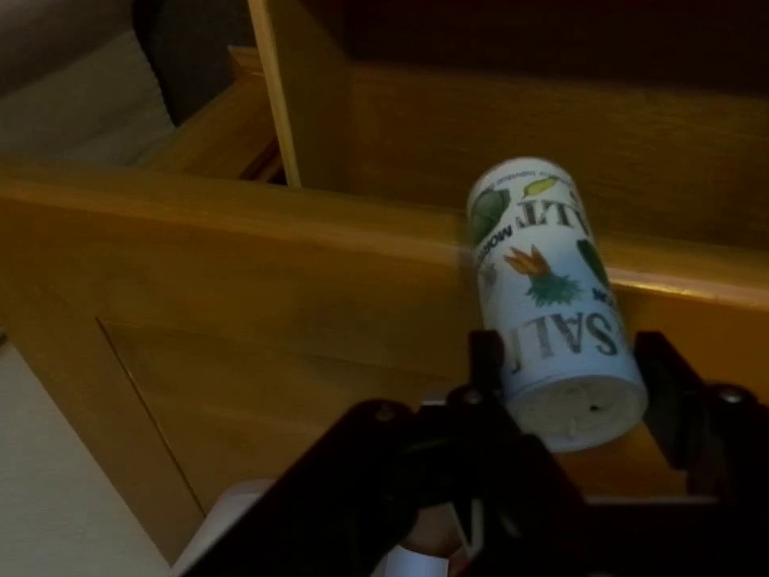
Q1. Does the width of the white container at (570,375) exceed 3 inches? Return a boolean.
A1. false

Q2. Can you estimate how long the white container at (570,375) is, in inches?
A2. 4

